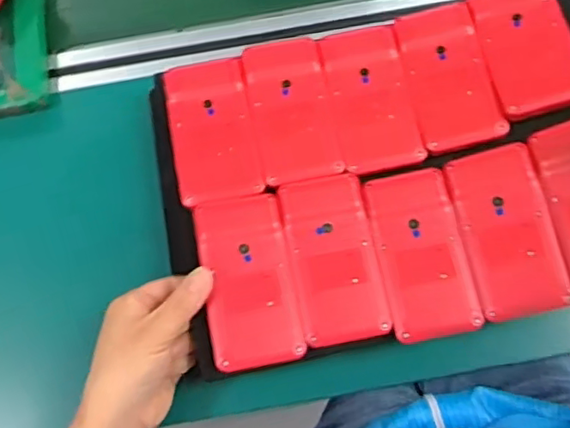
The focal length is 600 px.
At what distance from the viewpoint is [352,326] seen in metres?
0.421

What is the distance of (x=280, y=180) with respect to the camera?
0.453 m

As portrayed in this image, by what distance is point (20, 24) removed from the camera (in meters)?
0.553

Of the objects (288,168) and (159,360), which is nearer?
(159,360)

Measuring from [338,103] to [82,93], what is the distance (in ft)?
0.791

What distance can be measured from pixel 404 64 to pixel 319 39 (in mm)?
71

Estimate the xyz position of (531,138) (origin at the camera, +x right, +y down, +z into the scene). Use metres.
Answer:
(0.179, -0.054, 0.435)

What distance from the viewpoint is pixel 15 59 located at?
0.542 m

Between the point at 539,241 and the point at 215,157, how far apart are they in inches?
9.50

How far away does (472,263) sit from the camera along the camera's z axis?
42.9cm

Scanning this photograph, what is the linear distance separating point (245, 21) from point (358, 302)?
30.3 cm

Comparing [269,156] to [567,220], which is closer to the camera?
[567,220]

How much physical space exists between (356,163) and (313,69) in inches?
3.44

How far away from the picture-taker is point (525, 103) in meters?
0.446

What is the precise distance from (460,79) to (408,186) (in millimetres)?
98

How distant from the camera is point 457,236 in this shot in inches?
17.10

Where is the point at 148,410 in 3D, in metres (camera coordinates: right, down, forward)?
(-0.092, 0.133, 0.410)

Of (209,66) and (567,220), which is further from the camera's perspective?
(209,66)

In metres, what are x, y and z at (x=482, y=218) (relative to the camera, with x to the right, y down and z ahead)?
(0.142, 0.003, 0.433)

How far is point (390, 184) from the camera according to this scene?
44.8 centimetres

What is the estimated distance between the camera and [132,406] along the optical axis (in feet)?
1.302
